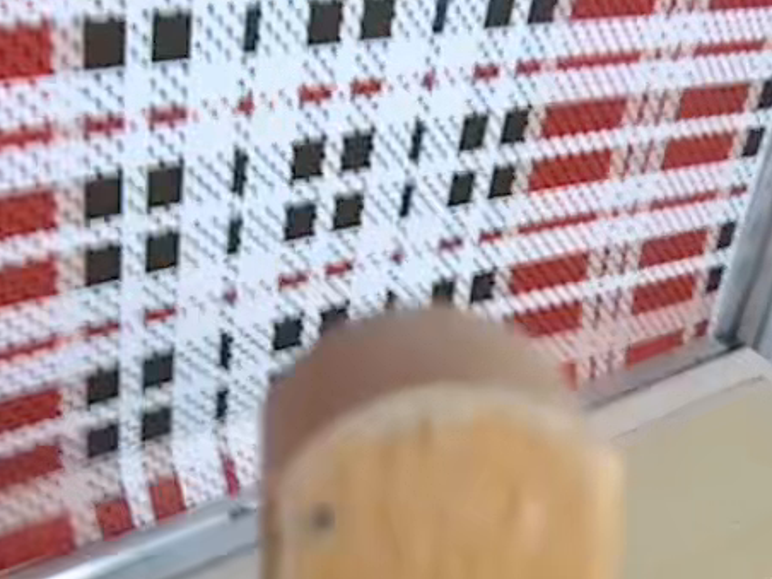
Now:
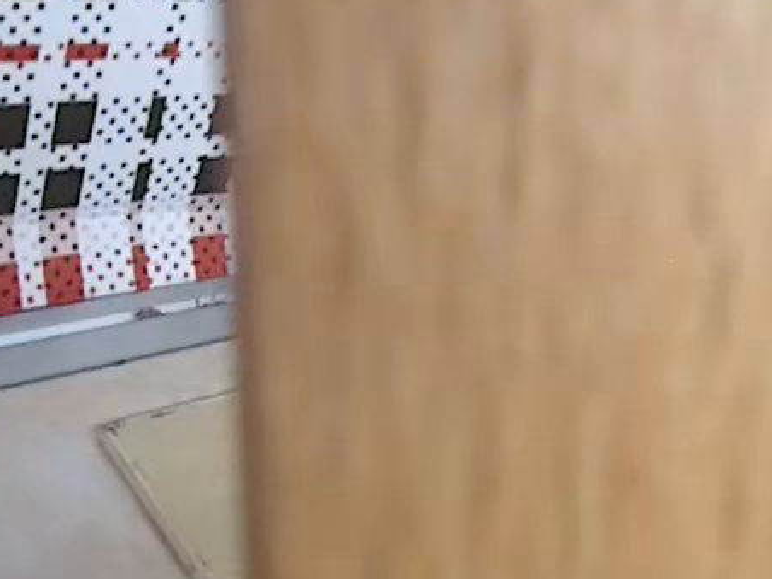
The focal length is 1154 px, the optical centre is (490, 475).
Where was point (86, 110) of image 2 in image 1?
[165, 358]
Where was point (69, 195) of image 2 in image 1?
[161, 427]
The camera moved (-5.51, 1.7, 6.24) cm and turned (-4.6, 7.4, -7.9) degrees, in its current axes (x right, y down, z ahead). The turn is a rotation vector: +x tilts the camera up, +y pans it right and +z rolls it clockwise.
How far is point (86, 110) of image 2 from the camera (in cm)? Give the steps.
Same point in image 1: (165, 358)
Lens distortion: small, but non-square pixels can throw off triangulation
Depth ~ 50.5 cm
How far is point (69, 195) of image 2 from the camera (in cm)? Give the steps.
Same point in image 1: (161, 427)
Lens distortion: small, but non-square pixels can throw off triangulation
Depth ~ 53.2 cm
